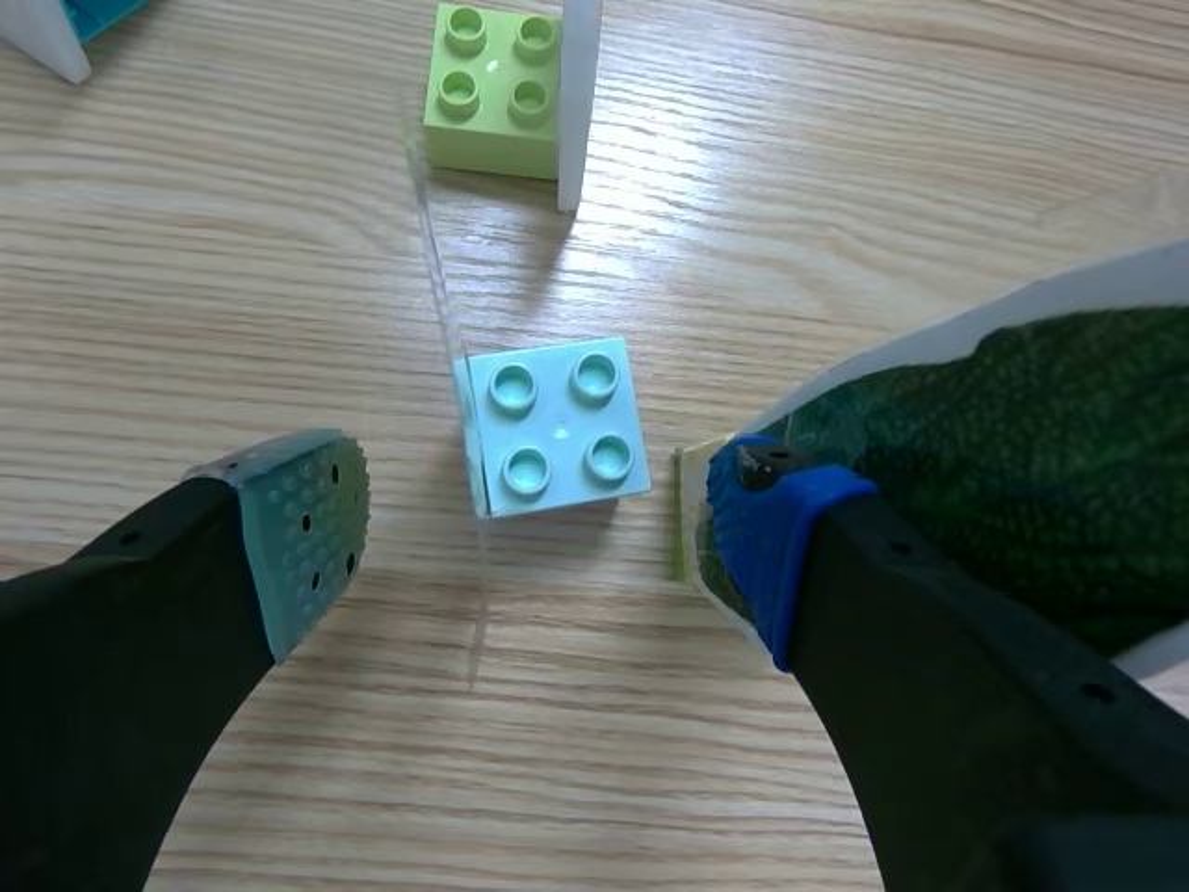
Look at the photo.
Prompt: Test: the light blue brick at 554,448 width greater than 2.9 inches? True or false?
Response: False

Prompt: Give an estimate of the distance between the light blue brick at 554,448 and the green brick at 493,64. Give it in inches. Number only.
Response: 3.7

